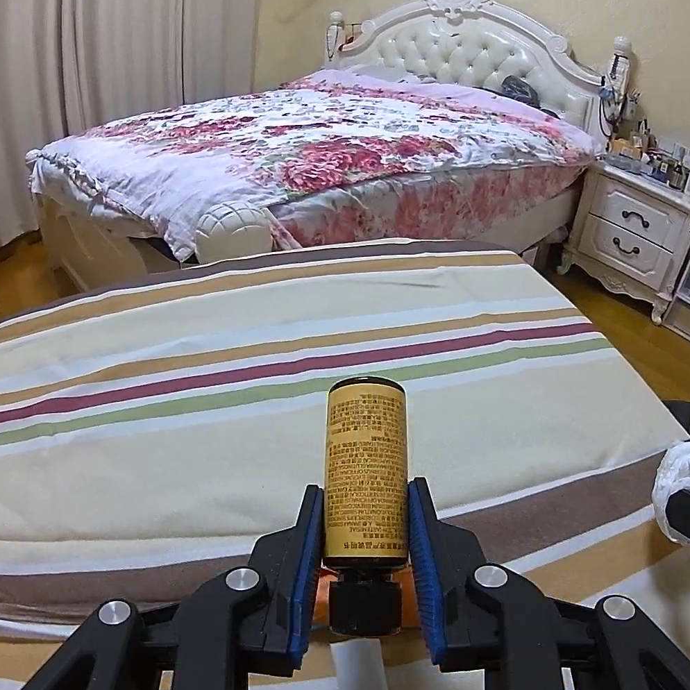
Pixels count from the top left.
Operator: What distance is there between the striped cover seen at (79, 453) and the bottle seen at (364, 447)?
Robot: 189 millimeters
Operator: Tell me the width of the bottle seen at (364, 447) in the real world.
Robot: 21 millimeters
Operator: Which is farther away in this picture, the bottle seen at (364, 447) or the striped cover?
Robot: the striped cover
